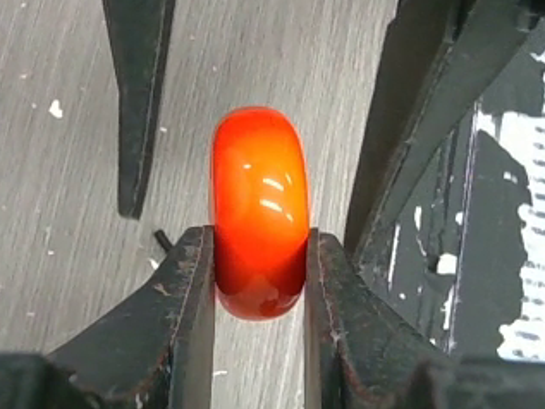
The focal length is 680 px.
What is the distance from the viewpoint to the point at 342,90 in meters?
0.420

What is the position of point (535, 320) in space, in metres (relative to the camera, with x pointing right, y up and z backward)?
(0.161, -0.071, -0.418)

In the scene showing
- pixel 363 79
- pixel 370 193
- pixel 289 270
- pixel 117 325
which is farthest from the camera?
pixel 363 79

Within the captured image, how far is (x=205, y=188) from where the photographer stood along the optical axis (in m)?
0.395

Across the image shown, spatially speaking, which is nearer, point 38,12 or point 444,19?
point 444,19

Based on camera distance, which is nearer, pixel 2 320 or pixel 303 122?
pixel 2 320

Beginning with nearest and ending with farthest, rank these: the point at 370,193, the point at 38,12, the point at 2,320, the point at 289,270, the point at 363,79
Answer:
the point at 289,270 < the point at 370,193 < the point at 2,320 < the point at 38,12 < the point at 363,79

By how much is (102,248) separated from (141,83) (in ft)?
0.810

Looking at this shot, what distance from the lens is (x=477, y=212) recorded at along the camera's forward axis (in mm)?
421

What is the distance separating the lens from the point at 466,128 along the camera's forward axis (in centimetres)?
43.1

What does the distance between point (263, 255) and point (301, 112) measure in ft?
0.937

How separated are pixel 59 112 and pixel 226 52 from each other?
0.347ft

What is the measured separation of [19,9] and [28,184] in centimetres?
10.6

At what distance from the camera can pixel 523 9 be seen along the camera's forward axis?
137 mm

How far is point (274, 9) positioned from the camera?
42.0cm

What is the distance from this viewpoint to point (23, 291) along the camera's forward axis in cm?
36.8

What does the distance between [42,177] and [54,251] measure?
43 millimetres

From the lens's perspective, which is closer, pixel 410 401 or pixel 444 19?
pixel 410 401

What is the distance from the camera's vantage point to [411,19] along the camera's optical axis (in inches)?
6.66

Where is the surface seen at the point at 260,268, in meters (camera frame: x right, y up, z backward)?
(-0.002, -0.013, -0.137)

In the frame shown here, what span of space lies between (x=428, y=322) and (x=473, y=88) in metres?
0.278

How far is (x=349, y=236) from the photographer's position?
0.602ft

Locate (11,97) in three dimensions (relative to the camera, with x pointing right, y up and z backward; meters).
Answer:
(-0.151, 0.062, -0.382)
